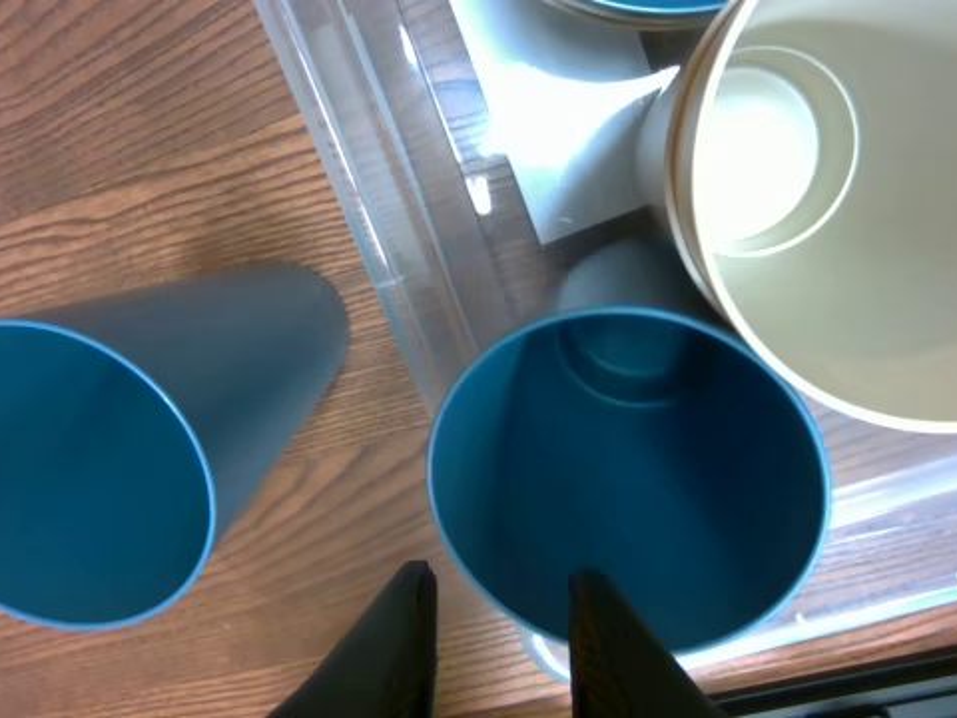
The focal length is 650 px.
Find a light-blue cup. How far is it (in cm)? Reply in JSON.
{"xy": [90, 421], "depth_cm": 24.3}
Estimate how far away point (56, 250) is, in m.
0.322
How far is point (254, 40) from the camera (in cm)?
28.9
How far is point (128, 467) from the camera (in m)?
0.246
